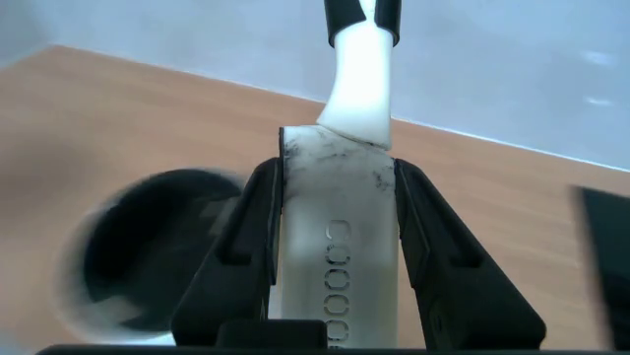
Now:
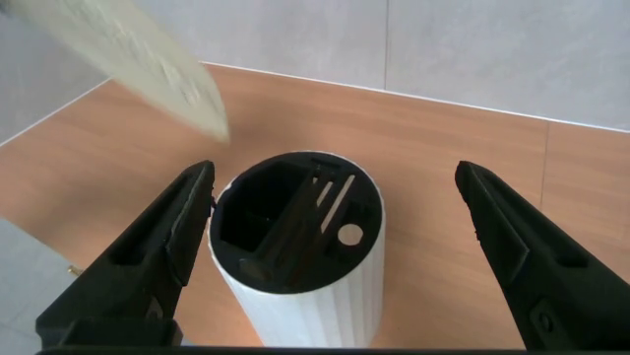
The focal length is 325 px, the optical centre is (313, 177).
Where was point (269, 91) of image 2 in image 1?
[196, 93]
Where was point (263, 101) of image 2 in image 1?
[189, 103]
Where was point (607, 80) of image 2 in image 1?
[508, 104]
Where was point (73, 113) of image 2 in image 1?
out of view
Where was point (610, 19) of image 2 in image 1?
[509, 50]
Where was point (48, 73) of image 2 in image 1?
out of view
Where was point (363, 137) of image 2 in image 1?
hidden
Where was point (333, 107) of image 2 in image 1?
[262, 115]
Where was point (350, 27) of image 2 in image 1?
[280, 34]
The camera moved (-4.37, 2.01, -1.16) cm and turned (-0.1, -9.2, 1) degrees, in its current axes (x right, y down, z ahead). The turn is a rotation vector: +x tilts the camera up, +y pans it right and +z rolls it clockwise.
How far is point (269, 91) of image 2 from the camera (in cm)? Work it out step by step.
In image 1: (196, 93)
Lens distortion: small
Without the rotation = (196, 93) rotated by (0.1, 9.2, -1) degrees = (251, 98)
Parallax in x = 251 - 269 = -18 px
Pixels from centre = 251 - 313 = -62 px
Depth = (focal length * move right - pixels from centre * move ahead) / parallax = (325 * (-4.37) - (-62) * (-1.16)) / (-18) = (-1420.25 - 71.92) / (-18) = -1492.17 / (-18) = 82.9 cm
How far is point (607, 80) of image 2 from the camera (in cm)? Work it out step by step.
In image 1: (508, 104)
Lens distortion: small
Without the rotation = (508, 104) rotated by (0.1, 9.2, -1) degrees = (586, 90)
Parallax in x = 586 - 607 = -21 px
Pixels from centre = 586 - 313 = 273 px
Depth = (focal length * move right - pixels from centre * move ahead) / parallax = (325 * (-4.37) - 273 * (-1.16)) / (-21) = (-1420.25 - (-316.68)) / (-21) = -1103.57 / (-21) = 52.6 cm
